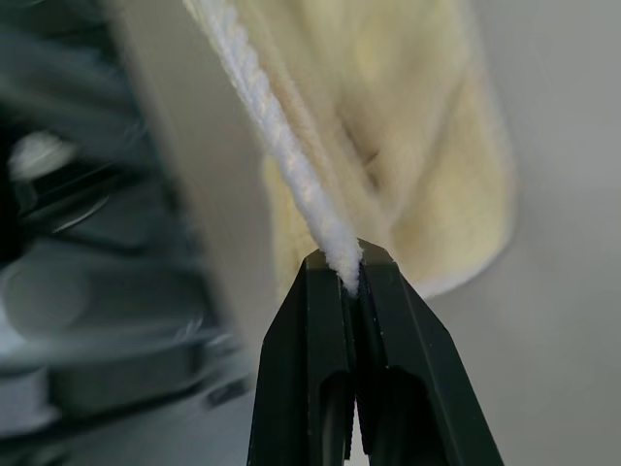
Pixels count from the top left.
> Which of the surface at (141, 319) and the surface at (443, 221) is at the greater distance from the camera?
surface at (141, 319)
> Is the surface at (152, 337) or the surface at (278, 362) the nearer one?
surface at (278, 362)
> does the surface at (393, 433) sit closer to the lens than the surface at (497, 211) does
Yep
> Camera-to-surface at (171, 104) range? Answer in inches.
7.7
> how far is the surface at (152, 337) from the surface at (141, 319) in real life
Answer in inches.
0.9
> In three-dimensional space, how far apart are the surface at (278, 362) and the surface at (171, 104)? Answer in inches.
6.8
